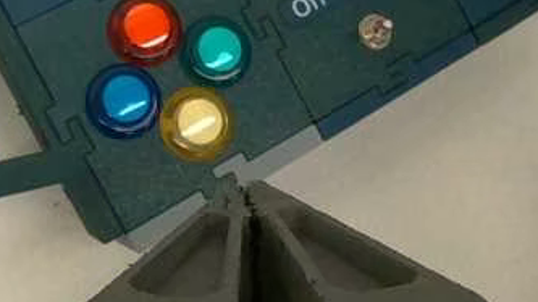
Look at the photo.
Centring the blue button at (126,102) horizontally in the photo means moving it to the right.
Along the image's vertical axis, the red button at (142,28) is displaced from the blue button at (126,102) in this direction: up.
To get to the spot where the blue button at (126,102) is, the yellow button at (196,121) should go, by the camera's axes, 3 cm left, 1 cm up and 1 cm back.
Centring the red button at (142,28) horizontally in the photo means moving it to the right.
